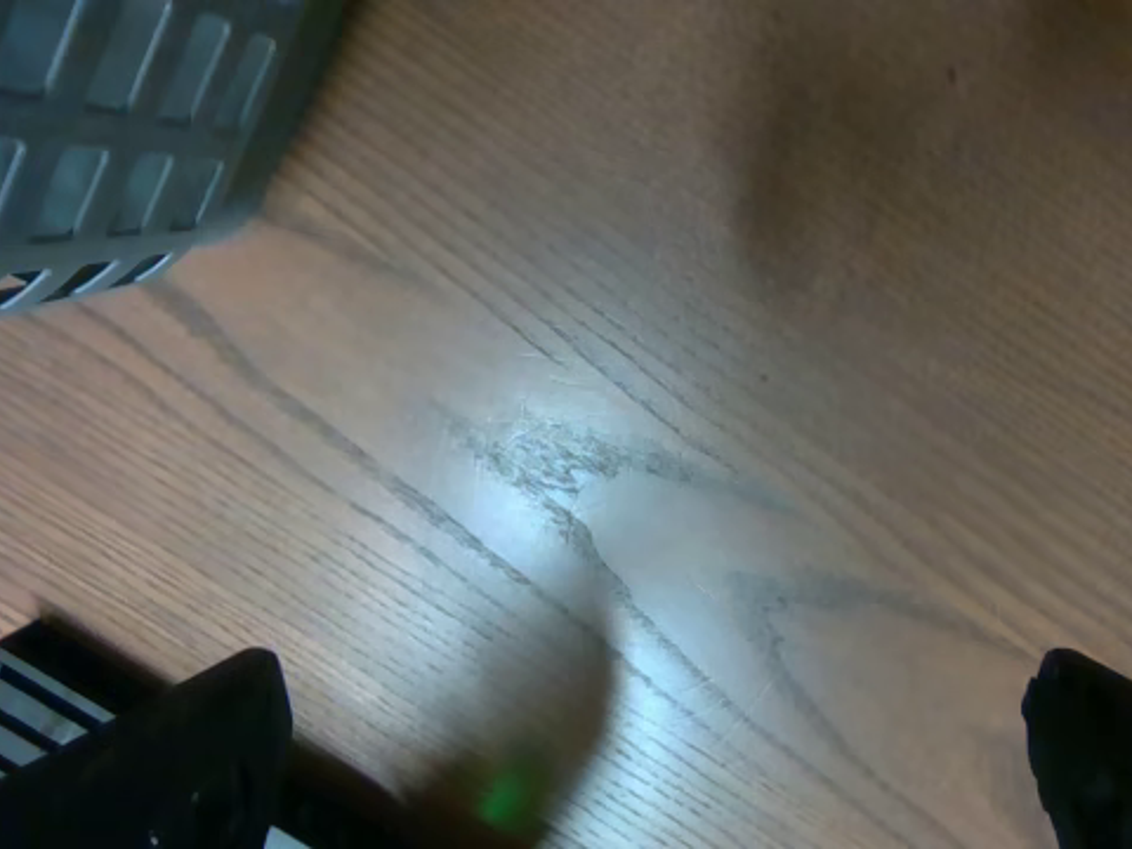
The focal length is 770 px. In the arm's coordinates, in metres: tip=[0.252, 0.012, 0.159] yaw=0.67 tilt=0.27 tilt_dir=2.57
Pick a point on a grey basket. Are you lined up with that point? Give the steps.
Grey basket: at (95, 114)
Where the gripper would land: (692, 428)
Gap right in the picture: about -0.122 m
Gap up in the picture: about 0.084 m
Picture right, in the arm's axes = (cos(yaw), sin(yaw)) = (cos(0.67), sin(0.67)) = (0.784, 0.621)
Picture up, in the arm's axes = (-sin(yaw), cos(yaw)) = (-0.621, 0.784)
Move = gap right * picture right + gap up * picture up = -0.122 * (0.784, 0.621) + 0.084 * (-0.621, 0.784) = (-0.148, -0.010) m
New position = tip + move = (0.252, 0.012) + (-0.148, -0.010) = (0.104, 0.002) m
Distance to move = sqrt((-0.148)^2 + (-0.010)^2) = 0.148 m
Lined up (within 0.02 m)? 0.148 >= 0.02, so no
